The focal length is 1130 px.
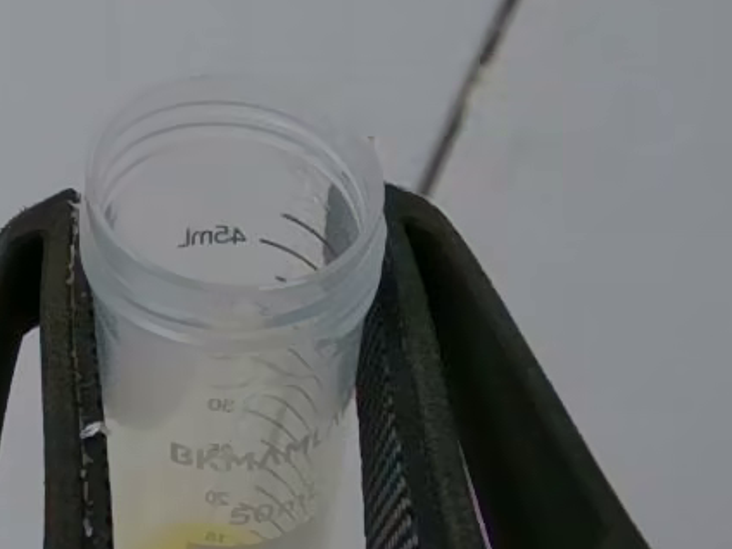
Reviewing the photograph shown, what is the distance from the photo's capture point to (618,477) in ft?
1.260

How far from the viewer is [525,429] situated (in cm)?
13.6

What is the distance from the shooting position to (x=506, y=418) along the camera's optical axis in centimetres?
14.0

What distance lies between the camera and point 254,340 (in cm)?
14.6

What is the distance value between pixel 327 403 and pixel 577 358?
225 mm

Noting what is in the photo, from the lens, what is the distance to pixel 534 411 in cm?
13.5

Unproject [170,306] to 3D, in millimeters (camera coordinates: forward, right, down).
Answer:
(142, -25, 4)

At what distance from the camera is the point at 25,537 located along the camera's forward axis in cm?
45.8

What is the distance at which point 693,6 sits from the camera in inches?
13.21

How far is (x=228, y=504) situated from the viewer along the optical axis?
0.537ft

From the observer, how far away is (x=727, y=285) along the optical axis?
1.173ft

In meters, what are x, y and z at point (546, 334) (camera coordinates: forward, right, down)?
(0.374, 0.054, 0.019)

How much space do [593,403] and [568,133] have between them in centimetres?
8.7

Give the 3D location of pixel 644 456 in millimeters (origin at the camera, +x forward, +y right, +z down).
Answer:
(380, 85, 58)

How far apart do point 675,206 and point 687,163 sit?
0.043 feet
